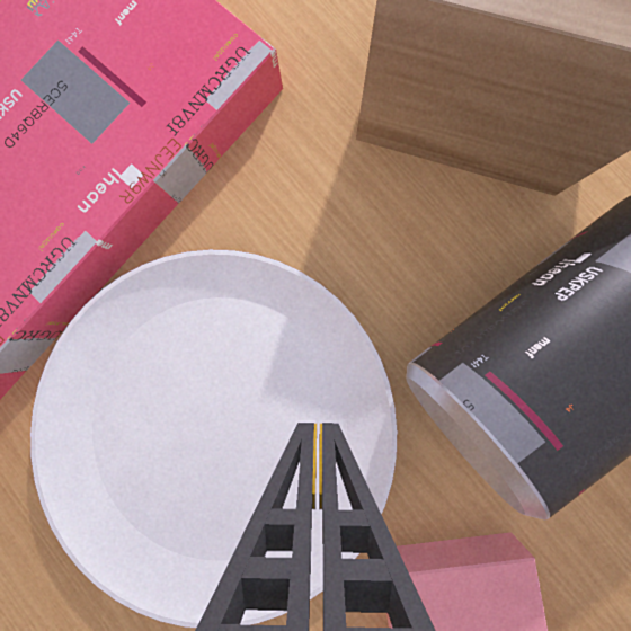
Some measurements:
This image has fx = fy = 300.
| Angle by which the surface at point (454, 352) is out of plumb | 22° |
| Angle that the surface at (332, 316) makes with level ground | 30° |
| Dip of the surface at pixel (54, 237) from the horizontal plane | 0° |
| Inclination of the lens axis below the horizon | 86° |
